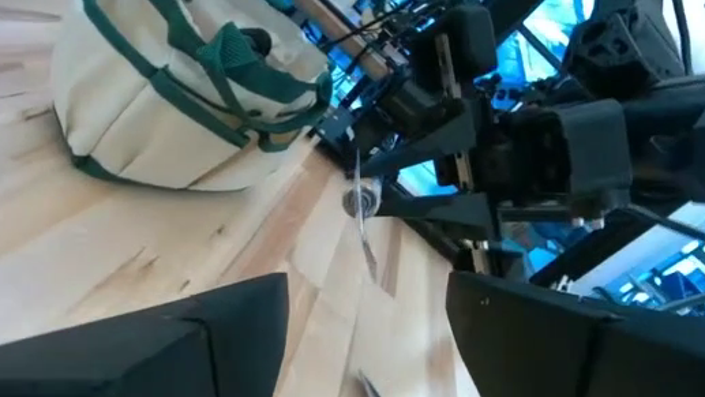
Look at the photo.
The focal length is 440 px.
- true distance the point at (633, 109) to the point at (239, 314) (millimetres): 289
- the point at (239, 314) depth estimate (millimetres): 72
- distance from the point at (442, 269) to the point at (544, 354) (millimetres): 598
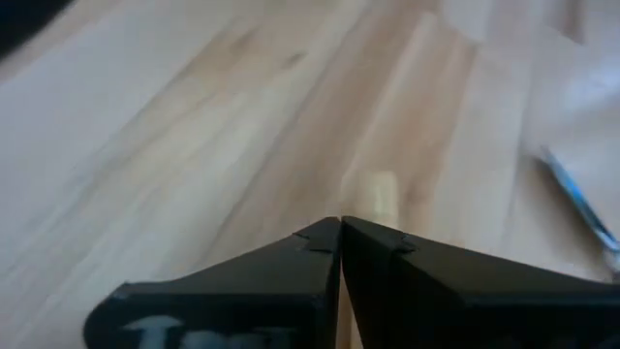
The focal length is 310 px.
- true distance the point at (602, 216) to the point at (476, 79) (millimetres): 111
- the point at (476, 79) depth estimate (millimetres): 201
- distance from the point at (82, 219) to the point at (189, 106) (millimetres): 59
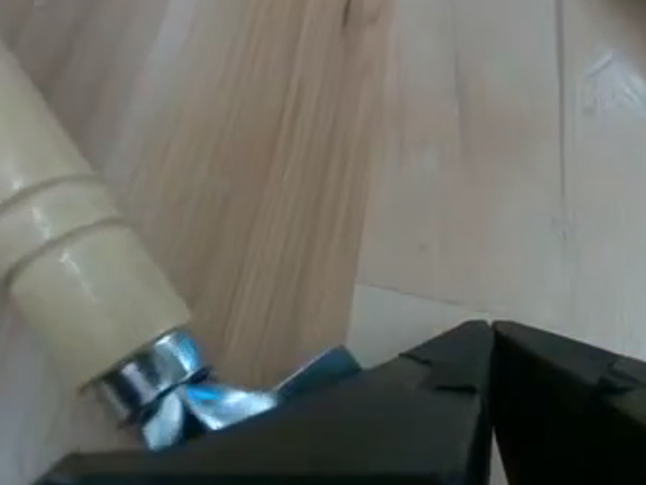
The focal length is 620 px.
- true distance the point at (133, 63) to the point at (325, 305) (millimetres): 55
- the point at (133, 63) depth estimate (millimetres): 118
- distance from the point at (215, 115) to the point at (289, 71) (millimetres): 19
